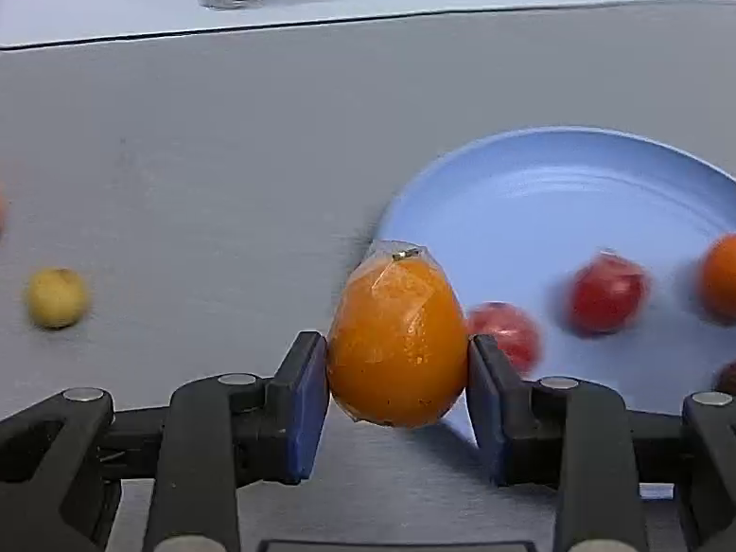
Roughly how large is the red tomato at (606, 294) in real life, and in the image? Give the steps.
True span ≈ 3.3 cm
Endpoints: (587, 333), (624, 259)
Span in the image = √((624 − 587)² + (333 − 259)²) = 83 px
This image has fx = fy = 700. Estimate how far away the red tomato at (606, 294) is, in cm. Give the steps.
Distance = focal length × true span ÷ span in the image = 700 × 3.3 ÷ 83 = 27.8 cm
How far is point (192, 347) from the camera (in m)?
0.267
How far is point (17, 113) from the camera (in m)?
0.375
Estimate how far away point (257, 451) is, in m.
0.097
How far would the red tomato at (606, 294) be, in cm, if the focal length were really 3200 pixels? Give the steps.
Distance = focal length × true span ÷ span in the image = 3200 × 3.3 ÷ 83 = 127.2 cm
